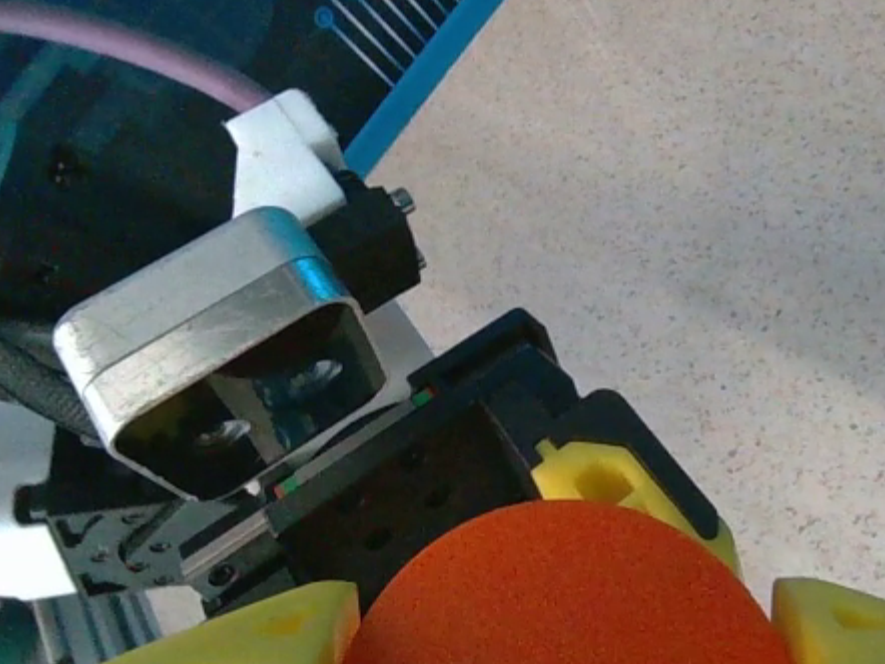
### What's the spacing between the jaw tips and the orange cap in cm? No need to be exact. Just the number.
2

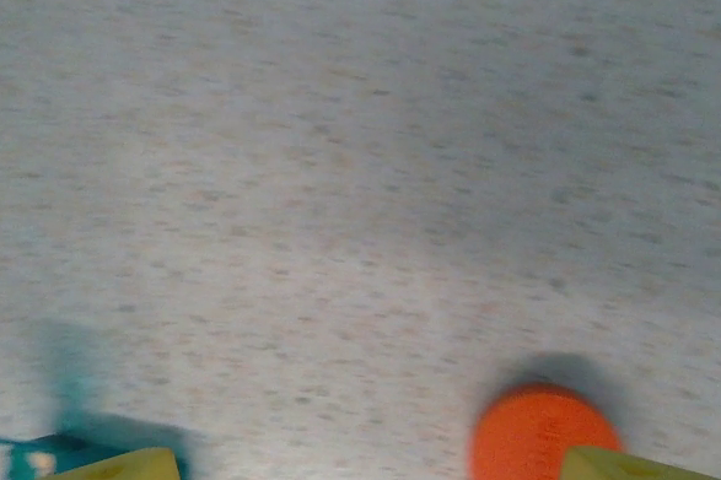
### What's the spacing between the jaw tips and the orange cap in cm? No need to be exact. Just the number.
9

